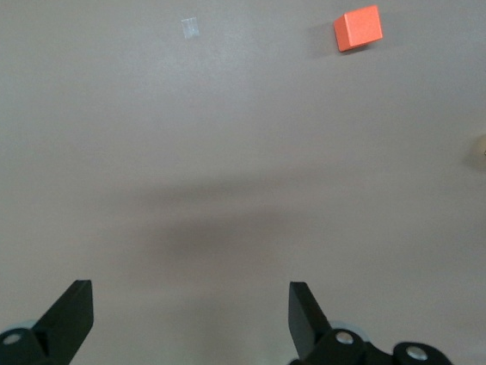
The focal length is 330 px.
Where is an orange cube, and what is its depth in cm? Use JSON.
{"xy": [359, 27], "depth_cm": 49.4}
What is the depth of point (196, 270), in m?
0.60
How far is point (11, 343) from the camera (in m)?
0.10
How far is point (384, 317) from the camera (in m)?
0.61
